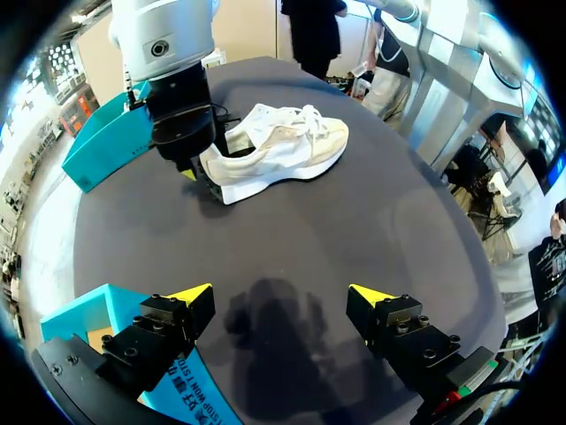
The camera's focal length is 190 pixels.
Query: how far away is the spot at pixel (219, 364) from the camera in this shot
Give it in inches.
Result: Close to 7.5 in.
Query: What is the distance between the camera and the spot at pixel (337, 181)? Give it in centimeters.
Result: Roughly 33.8 cm.
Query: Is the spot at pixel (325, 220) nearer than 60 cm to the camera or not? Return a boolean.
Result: True
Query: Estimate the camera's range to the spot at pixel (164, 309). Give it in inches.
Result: About 2.4 in from the camera.
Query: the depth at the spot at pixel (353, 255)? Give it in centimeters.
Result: About 27.2 cm.
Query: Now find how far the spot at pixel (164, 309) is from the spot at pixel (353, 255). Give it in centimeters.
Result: Somewhere around 26.6 cm.
